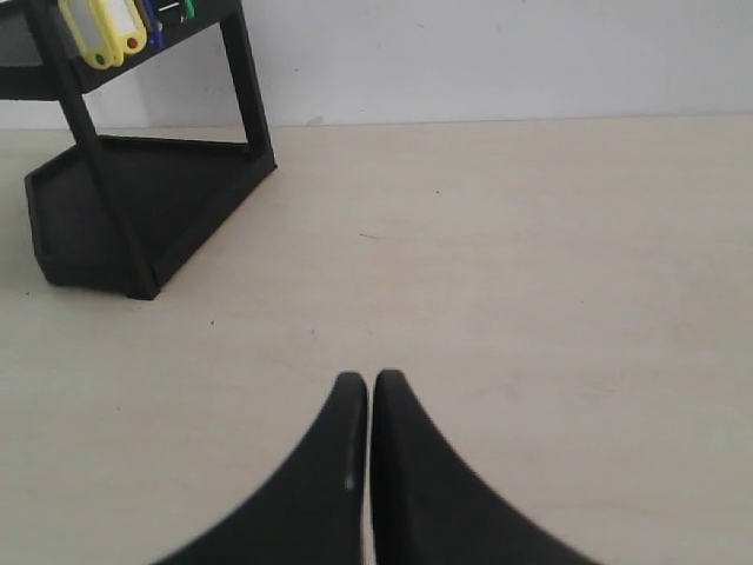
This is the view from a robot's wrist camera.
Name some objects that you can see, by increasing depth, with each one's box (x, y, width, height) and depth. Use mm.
1. yellow and white object: [59, 0, 60, 69]; 349 mm
2. yellow and white object: [96, 0, 51, 66]; 361 mm
3. black rack: [0, 0, 275, 299]; 409 mm

